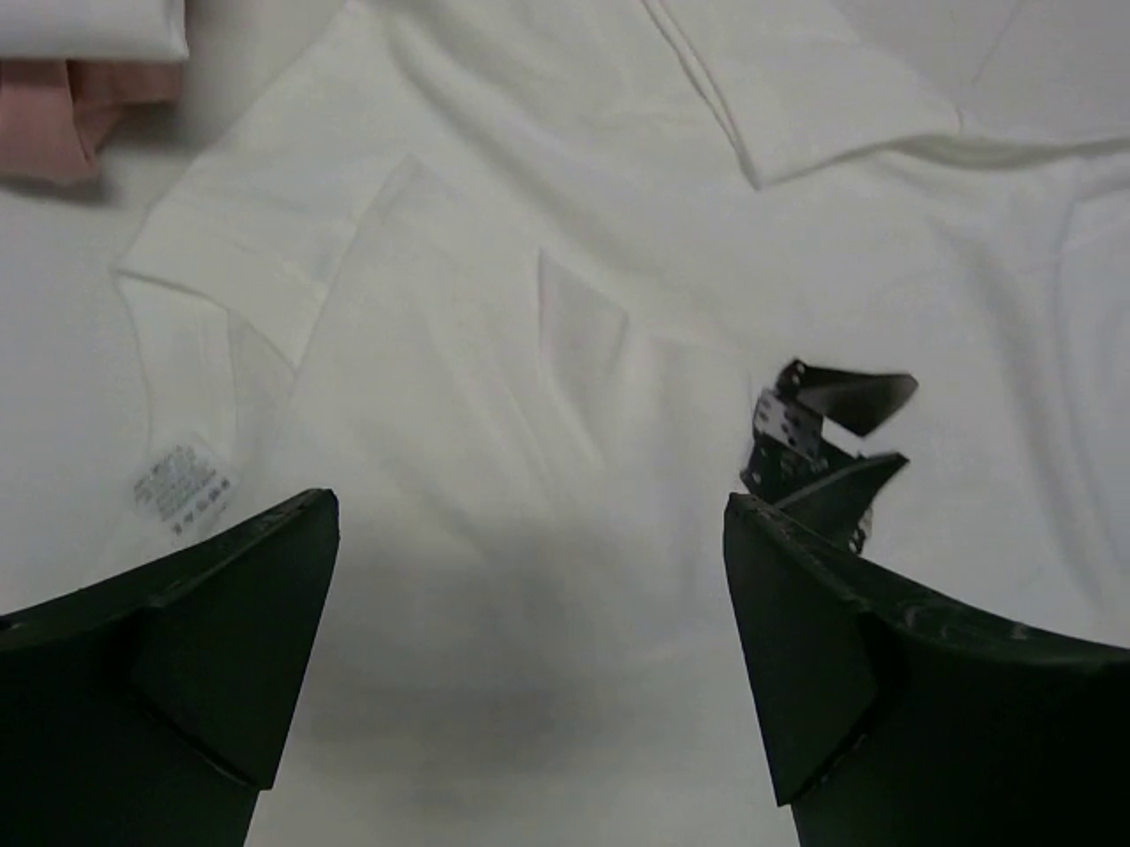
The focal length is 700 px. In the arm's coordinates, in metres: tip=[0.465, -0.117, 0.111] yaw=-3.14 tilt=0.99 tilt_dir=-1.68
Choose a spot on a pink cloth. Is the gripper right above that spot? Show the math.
Pink cloth: at (60, 106)
Spot straight below the gripper: (490, 504)
Gap right in the image: about -0.127 m
Gap up in the image: about 0.112 m
Image right, in the arm's axes = (cos(yaw), sin(yaw)) = (cos(-3.14), sin(-3.14)) = (-1.000, -0.002)
Image up, in the arm's axes = (-sin(yaw), cos(yaw)) = (0.002, -1.000)
Move = gap right * image right + gap up * image up = -0.127 * (-1.000, -0.002) + 0.112 * (0.002, -1.000) = (0.127, -0.112) m
Target = tip + move = (0.465, -0.117) + (0.127, -0.112) = (0.592, -0.229) m
Distance to move = sqrt(0.127^2 + (-0.112)^2) = 0.169 m
Lined up (within 0.02 m)? 0.169 >= 0.02, so no
